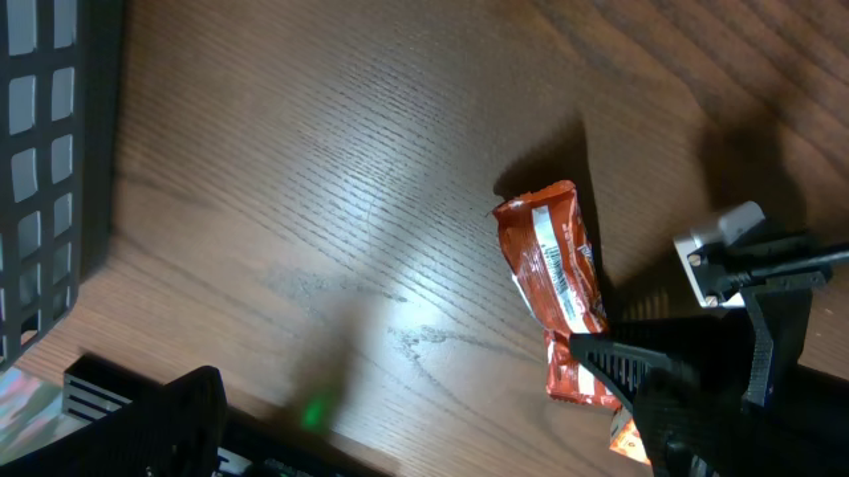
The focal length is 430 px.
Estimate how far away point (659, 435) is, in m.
0.09
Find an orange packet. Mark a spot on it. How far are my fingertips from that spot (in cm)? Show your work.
Where the fingertips would meet: pixel (423, 391), depth ≈ 9.5 cm
Orange packet: pixel (547, 249), depth ≈ 23.9 cm
Ahead = object depth - fingertip depth = 23.9 - 9.5 = 14.4 cm
Right of the fingertips ≈ 6.7 cm
Down from the fingertips ≈ -2.8 cm
Straight-line distance = sqrt(ahead^2 + right^2 + down^2) = sqrt(14.4^2 + 6.7^2 + (-2.8)^2) = 16.1 cm
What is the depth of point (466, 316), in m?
0.30
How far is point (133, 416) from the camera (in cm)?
7.1
